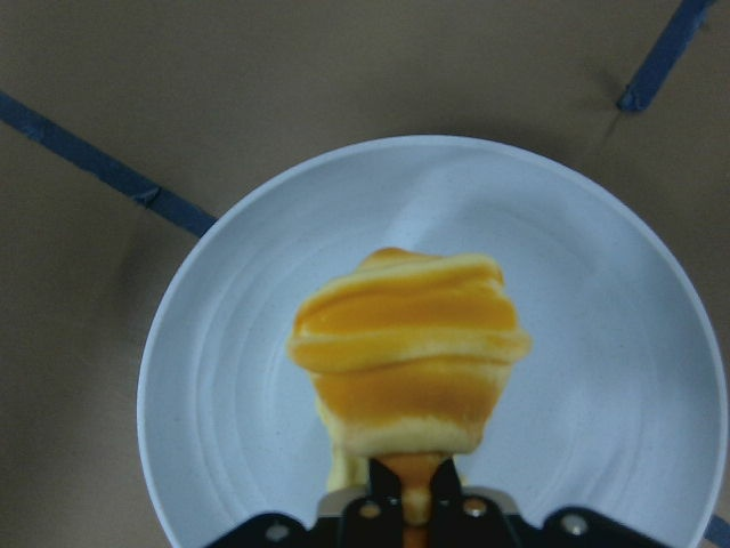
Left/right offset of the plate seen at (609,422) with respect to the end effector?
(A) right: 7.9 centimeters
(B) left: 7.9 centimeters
(A)
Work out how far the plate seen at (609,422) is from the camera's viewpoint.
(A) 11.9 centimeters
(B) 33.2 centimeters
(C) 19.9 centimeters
(C)
